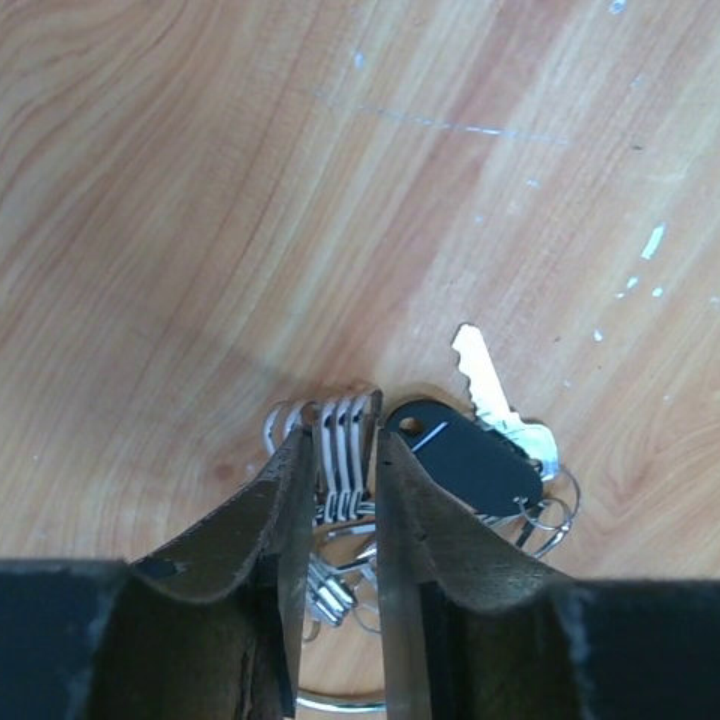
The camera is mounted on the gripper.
Compute the lateral displacement of the silver key seen at [486, 383] from the center of the fingertips.
Answer: 1.5 inches to the right.
Is the fingertip distance to the black-headed key seen at [468, 458] shorter than 3 inches?
Answer: Yes.
How far does the hand need to go straight ahead to be even with the silver key seen at [486, 383]?
Answer: 0.9 inches.
